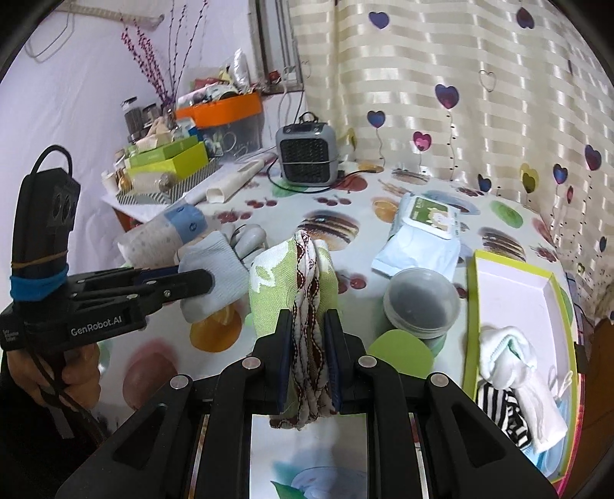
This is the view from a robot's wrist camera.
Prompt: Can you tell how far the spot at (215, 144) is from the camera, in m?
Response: 0.668 m.

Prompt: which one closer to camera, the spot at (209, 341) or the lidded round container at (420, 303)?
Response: The lidded round container at (420, 303).

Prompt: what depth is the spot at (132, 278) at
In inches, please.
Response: 6.4 in.

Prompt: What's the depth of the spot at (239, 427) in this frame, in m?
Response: 0.047 m.

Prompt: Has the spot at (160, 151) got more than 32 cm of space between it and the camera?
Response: Yes.

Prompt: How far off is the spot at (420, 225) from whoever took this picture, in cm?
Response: 23.7 cm.

